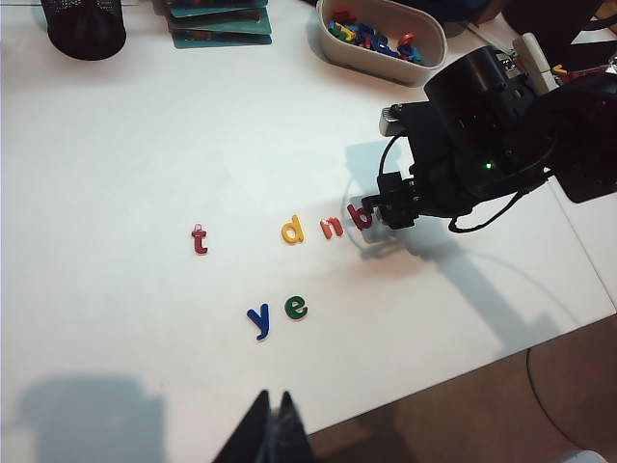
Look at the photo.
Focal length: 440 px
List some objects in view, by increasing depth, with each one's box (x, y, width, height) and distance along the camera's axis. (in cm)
colorful plastic letter: [247, 303, 22, 37]; 44.2 cm
colorful plastic letter: [284, 296, 24, 24]; 45.9 cm
colorful plastic letter: [191, 224, 16, 31]; 45.9 cm
colorful plastic letter: [282, 214, 22, 30]; 49.7 cm
black mesh cup: [41, 0, 85, 61]; 49.8 cm
colorful plastic letter: [320, 217, 23, 22]; 50.8 cm
colorful plastic letter: [370, 35, 28, 22]; 63.9 cm
colorful plastic letter: [358, 23, 17, 13]; 64.2 cm
beige plastic bin: [316, 0, 131, 86]; 65.1 cm
colorful plastic letter: [398, 32, 17, 14]; 65.8 cm

